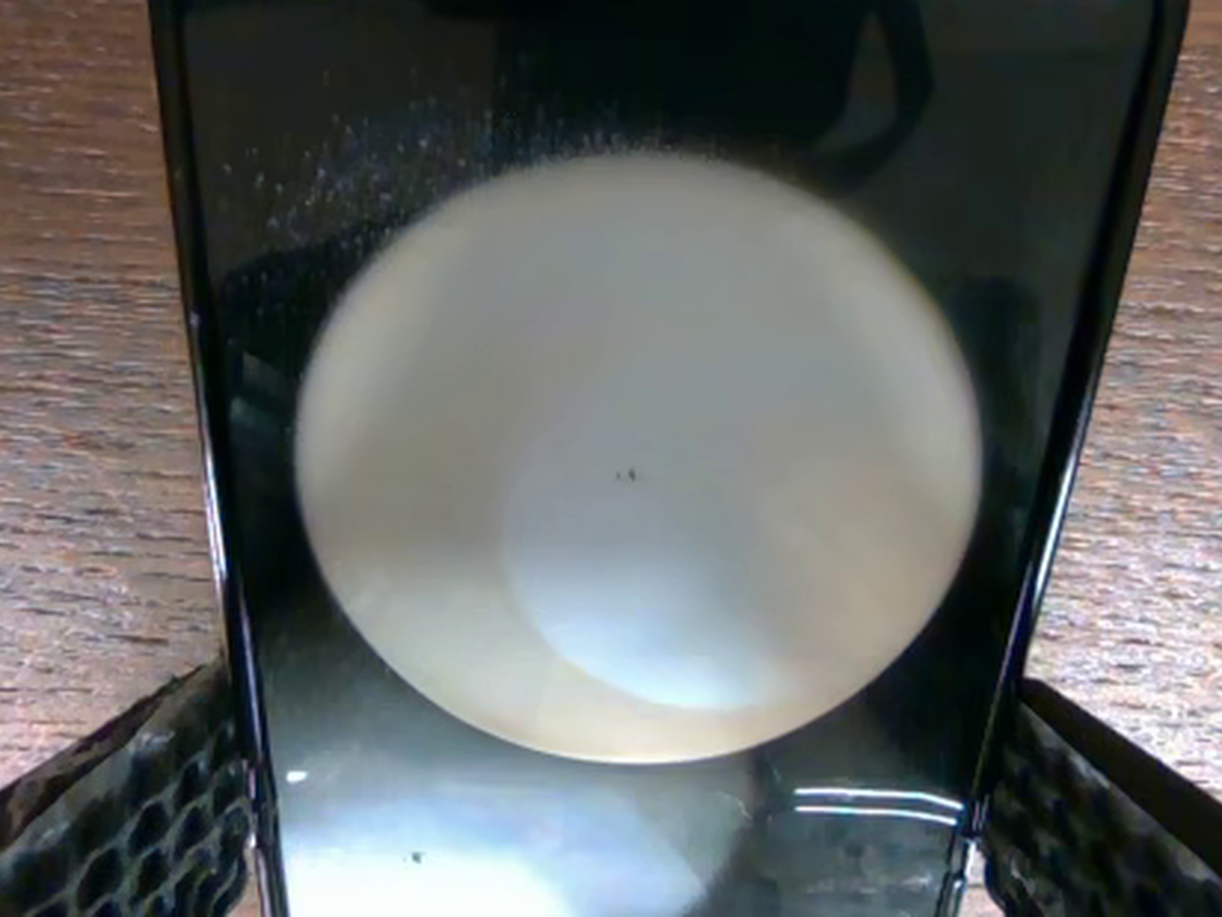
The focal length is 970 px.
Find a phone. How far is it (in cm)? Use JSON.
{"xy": [867, 25], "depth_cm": 6.5}
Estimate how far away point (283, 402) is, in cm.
7.4
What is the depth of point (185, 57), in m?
0.066
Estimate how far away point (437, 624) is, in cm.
8.1
